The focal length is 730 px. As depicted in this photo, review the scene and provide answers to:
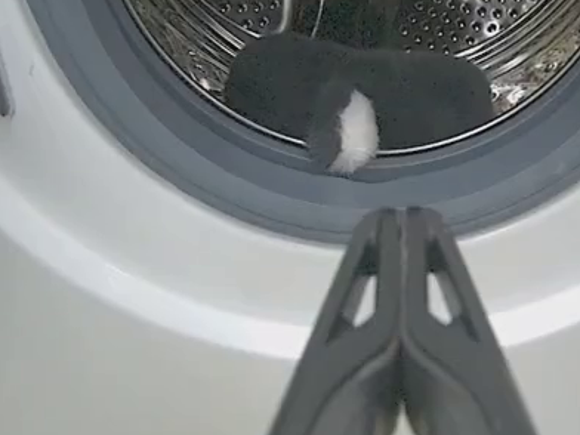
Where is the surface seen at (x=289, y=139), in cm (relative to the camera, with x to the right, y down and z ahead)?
(-0.1, -5.2, 50.1)

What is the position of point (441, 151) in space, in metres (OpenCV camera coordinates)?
(0.099, -0.043, 0.473)

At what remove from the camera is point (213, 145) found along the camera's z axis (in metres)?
0.45

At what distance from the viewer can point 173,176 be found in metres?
0.42

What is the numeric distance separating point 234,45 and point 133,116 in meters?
0.16

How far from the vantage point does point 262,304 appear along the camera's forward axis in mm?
476

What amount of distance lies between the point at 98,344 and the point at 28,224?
0.09 m

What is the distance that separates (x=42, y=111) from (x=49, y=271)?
9.6 cm

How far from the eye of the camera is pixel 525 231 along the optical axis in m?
0.42

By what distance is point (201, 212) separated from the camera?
0.44 meters

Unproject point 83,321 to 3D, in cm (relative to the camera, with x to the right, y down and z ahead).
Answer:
(-12.4, 6.4, 47.0)

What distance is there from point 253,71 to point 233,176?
14.2 centimetres

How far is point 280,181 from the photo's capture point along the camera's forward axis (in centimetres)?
44.8

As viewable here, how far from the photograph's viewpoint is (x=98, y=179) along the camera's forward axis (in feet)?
1.42

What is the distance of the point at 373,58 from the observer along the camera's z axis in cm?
54.9

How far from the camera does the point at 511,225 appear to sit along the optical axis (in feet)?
1.39
